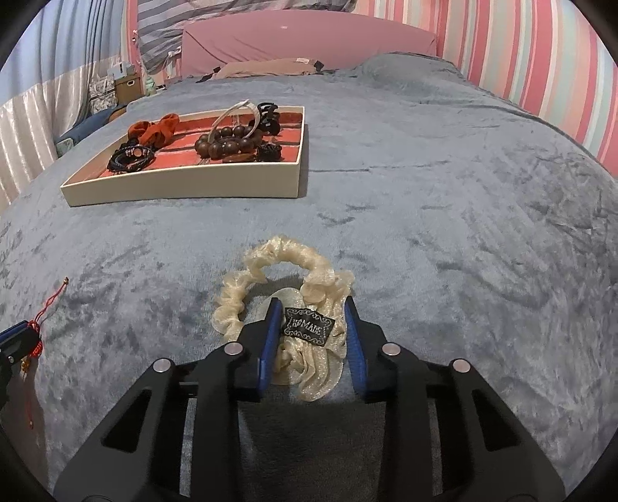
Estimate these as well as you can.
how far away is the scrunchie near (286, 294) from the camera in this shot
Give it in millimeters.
approximately 123 mm
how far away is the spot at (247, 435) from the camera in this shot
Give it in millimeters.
approximately 81 mm
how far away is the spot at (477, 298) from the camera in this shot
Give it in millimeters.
approximately 132 mm
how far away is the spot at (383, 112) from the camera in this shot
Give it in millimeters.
approximately 499 mm
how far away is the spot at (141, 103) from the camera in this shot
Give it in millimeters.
approximately 784 mm
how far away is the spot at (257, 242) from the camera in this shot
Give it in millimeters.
approximately 167 mm
